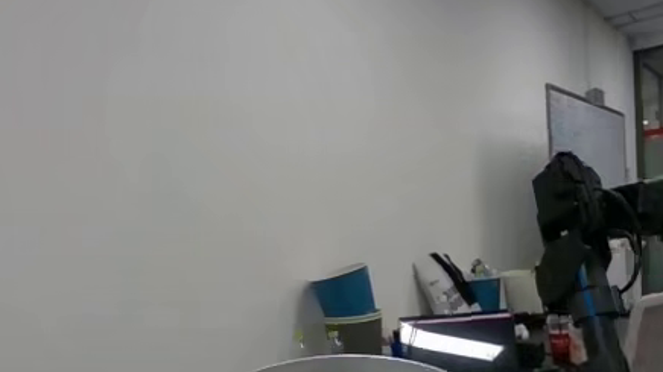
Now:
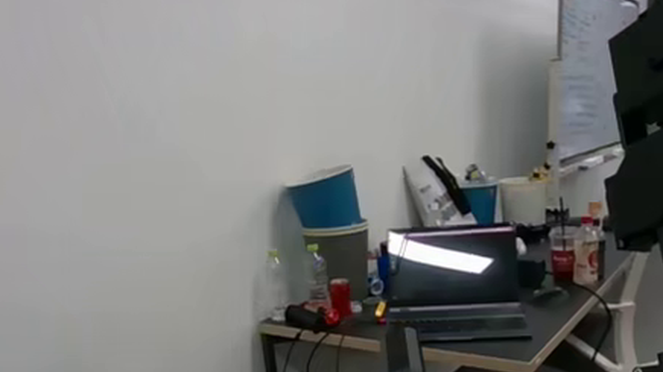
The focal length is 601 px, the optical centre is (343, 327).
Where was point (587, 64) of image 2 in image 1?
hidden
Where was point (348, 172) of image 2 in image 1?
[364, 268]
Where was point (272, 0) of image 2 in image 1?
[297, 128]
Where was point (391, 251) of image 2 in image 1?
[403, 338]
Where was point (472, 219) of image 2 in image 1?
[477, 308]
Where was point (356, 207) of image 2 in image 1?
[371, 298]
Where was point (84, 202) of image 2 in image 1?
[140, 296]
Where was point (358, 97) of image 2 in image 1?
[371, 204]
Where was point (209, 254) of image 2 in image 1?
[242, 340]
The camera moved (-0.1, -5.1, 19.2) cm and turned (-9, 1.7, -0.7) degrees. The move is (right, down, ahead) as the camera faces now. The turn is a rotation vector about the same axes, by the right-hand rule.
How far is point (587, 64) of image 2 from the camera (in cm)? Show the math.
Same point in image 1: hidden, so can't triangulate
Estimated depth ≈ 303.1 cm
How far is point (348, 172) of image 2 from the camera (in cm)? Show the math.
Same point in image 1: (364, 268)
Lens distortion: small
With the camera's turn undone = (364, 268) rotated by (9, -1.7, 0.7) degrees = (348, 171)
Shift in y = 171 - 172 = -1 px, too small to triangulate
Estimated depth ≈ 169.7 cm
